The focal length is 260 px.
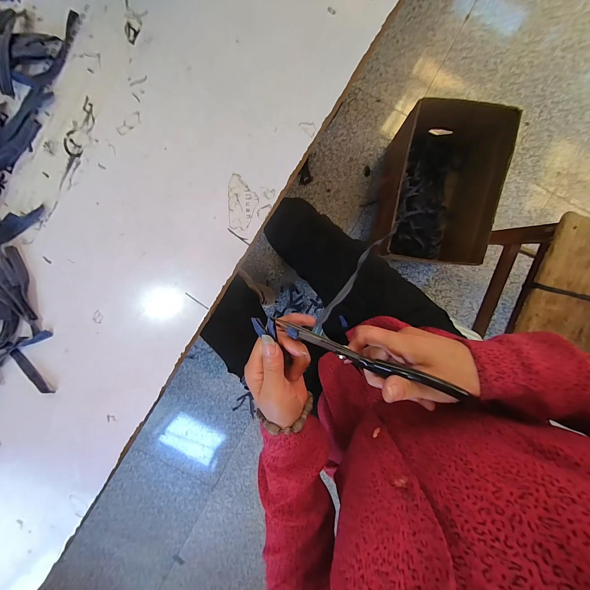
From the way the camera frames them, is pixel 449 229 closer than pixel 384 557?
No

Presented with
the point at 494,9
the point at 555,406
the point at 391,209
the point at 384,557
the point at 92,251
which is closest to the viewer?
the point at 384,557

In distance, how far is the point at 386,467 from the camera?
253mm

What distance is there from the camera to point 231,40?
0.262 m

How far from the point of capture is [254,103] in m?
0.272

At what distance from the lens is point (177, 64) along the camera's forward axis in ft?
0.884

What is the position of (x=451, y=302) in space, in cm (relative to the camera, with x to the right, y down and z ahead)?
(63.7, 3.1, 105.4)

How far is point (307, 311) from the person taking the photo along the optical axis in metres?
1.084

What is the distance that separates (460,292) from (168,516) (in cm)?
171.6

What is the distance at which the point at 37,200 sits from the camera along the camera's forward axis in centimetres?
29.7

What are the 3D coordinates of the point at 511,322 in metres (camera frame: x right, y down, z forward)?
(0.537, 0.068, 0.639)

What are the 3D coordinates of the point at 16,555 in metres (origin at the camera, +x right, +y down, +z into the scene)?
(-0.395, 0.370, 0.367)

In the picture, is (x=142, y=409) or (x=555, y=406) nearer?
(x=555, y=406)

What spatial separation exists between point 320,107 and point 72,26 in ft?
0.880

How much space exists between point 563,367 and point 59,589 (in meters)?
2.335

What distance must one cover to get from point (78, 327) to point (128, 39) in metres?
0.321

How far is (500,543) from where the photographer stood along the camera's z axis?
0.531 ft

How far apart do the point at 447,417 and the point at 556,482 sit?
0.095 meters

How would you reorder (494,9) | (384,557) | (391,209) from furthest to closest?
(494,9) → (391,209) → (384,557)

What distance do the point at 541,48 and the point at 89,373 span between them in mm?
1611

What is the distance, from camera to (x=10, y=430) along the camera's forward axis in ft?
1.123

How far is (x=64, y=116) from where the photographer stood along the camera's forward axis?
28.2 cm

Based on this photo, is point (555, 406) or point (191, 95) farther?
point (191, 95)
